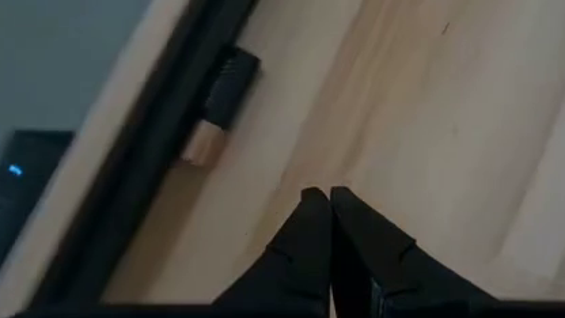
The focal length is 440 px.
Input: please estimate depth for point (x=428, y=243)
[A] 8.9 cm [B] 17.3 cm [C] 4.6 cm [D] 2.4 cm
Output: [B] 17.3 cm
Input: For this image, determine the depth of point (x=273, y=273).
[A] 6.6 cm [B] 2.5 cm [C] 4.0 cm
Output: [A] 6.6 cm
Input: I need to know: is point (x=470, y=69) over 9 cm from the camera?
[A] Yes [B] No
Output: [A] Yes
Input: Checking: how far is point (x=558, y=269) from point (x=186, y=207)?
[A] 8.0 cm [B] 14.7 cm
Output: [B] 14.7 cm
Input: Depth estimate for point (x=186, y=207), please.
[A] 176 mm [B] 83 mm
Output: [A] 176 mm
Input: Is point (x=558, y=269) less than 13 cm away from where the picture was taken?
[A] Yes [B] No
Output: [B] No
